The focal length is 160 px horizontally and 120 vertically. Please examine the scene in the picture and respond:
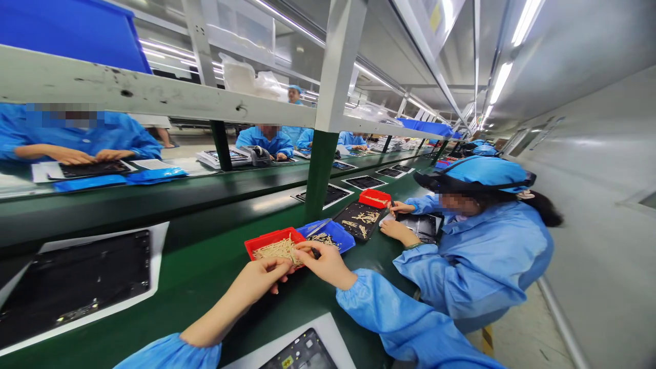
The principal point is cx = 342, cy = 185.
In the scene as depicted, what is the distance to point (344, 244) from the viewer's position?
0.473 m

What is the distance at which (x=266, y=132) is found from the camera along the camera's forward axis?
1.195m

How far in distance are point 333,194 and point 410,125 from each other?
1.497m

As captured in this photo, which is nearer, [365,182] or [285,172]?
[365,182]

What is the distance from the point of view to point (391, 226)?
0.549 meters

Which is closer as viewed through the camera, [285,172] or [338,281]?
[338,281]

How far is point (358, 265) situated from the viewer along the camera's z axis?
44.9cm

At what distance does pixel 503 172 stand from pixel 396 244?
0.390m

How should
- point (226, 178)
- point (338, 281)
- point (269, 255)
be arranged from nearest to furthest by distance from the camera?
point (338, 281)
point (269, 255)
point (226, 178)

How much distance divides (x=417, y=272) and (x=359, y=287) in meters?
0.195

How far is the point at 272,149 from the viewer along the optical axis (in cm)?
128.7

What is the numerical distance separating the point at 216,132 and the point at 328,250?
0.865 metres

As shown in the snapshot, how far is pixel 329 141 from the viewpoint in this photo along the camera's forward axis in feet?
1.218

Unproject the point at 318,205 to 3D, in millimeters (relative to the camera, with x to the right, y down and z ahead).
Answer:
(-68, 74, 458)

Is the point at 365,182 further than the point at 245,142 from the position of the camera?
No

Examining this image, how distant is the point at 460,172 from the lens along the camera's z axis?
0.437 meters

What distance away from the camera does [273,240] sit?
0.451m

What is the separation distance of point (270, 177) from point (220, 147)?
17.25 inches

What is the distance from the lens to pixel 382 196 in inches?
31.36

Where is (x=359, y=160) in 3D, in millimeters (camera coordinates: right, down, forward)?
(233, -474, 2263)

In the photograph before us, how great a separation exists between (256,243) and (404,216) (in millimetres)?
571

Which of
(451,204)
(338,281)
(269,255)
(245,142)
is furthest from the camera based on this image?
(245,142)

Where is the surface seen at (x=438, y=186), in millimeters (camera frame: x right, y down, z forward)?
(252, 1, 422)
